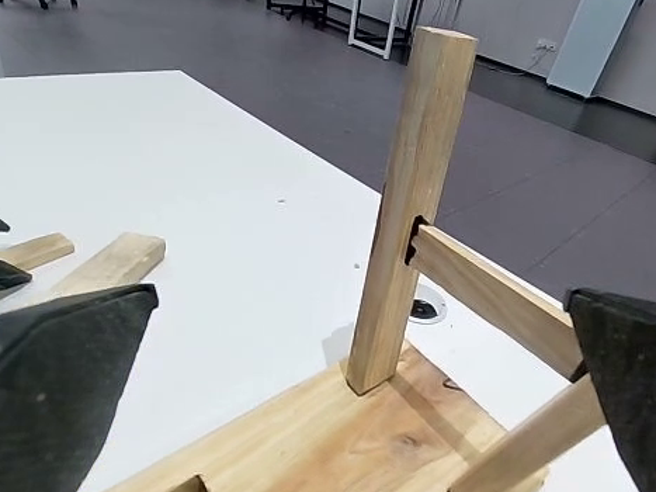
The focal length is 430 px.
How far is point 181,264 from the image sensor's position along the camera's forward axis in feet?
1.319

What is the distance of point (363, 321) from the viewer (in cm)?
25.6

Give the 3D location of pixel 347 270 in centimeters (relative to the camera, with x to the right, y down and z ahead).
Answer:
(2.0, 2.5, 43.2)

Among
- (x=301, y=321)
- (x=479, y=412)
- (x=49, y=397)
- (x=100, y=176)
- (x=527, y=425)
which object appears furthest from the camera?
(x=100, y=176)

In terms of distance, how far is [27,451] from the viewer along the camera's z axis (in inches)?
2.43

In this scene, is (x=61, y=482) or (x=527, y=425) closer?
(x=61, y=482)

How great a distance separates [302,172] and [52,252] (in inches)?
12.32

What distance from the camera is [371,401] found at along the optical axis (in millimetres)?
270

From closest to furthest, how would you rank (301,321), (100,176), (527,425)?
1. (527,425)
2. (301,321)
3. (100,176)

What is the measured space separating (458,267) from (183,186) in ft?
1.285

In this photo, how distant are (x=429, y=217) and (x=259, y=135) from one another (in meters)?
0.495

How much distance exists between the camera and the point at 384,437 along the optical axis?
9.81 inches

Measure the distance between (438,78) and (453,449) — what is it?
0.208m

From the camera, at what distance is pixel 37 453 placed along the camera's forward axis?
0.064 m

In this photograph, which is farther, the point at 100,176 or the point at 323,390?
the point at 100,176

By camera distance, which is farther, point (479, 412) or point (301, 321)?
point (301, 321)

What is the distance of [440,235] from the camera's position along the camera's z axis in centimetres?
21.9

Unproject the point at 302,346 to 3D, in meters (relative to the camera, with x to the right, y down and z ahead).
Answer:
(-0.020, 0.081, 0.342)

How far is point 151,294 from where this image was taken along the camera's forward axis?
9.9cm

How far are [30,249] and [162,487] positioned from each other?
25.7cm

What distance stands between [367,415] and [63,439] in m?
0.216

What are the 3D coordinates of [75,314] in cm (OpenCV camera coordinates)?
(-4.2, 1.1, 7.4)

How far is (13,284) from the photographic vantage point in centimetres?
34.5
